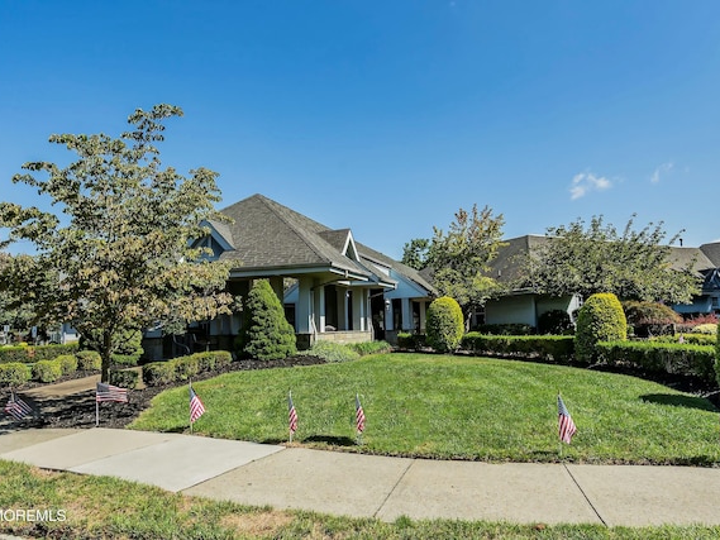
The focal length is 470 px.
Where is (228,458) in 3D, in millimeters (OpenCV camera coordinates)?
(-1814, 2596, 6414)

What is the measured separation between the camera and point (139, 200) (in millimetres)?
9727

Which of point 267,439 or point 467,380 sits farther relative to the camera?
point 467,380

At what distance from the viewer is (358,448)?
21.8 ft

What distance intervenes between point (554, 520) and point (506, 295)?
24.2 meters

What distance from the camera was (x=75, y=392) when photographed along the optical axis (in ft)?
40.9

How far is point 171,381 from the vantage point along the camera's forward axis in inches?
490

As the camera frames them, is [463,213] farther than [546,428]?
Yes

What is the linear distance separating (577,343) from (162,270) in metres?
12.6

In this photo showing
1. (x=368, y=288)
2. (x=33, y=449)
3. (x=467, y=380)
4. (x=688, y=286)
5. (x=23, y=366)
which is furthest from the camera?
(x=368, y=288)

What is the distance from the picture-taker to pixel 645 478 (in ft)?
17.3

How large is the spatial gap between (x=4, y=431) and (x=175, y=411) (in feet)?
9.82

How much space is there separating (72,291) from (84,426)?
258 centimetres

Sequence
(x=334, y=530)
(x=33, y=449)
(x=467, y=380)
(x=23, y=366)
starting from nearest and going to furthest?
1. (x=334, y=530)
2. (x=33, y=449)
3. (x=467, y=380)
4. (x=23, y=366)

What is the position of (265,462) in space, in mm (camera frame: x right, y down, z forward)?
(-1261, 2552, 6197)

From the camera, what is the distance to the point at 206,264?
10.6 m

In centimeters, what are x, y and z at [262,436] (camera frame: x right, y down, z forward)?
(-155, 266, 743)

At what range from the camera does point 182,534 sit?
410 centimetres

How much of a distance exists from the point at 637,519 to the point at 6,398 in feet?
45.1

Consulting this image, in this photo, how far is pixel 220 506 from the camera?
15.3 ft

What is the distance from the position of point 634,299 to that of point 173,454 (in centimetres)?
2095

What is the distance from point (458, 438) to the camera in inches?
271

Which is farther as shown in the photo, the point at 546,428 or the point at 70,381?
the point at 70,381
